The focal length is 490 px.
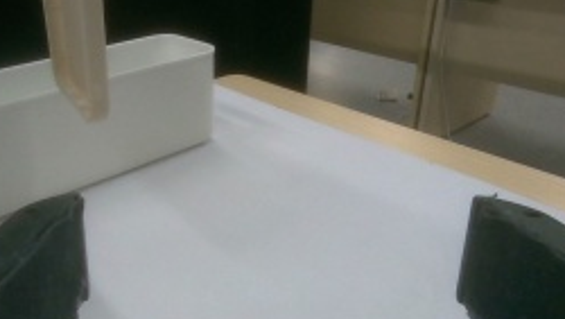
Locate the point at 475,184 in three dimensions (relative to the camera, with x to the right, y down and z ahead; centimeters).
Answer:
(16.1, 2.2, 43.3)

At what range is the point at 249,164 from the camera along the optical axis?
0.462 meters

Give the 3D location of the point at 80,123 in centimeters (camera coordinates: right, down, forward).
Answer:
(-16.6, -3.0, 38.7)

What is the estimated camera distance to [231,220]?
1.234ft

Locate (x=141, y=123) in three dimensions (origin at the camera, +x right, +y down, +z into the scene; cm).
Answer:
(-12.6, -3.2, 42.8)

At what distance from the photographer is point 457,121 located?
6.859ft

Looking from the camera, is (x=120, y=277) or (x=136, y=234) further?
(x=136, y=234)

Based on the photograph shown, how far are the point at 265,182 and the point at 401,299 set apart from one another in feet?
0.554

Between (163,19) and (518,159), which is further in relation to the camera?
(518,159)

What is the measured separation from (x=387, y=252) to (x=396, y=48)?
1.648m

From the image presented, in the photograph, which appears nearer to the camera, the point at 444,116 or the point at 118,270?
the point at 118,270

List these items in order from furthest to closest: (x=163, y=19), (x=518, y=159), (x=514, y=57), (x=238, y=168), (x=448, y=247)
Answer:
(x=518, y=159)
(x=514, y=57)
(x=163, y=19)
(x=238, y=168)
(x=448, y=247)

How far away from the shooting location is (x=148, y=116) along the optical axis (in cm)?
43.0

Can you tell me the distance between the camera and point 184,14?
1.109 metres

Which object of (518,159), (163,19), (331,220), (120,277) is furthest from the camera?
(518,159)

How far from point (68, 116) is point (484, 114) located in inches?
84.95

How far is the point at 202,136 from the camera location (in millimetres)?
488

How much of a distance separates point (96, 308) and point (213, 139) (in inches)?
10.00

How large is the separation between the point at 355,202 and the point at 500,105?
223.2cm

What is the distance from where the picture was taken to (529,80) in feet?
5.381

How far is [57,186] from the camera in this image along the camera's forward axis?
0.394 meters

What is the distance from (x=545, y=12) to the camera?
60.70 inches

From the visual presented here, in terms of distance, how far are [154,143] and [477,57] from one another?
1508 mm
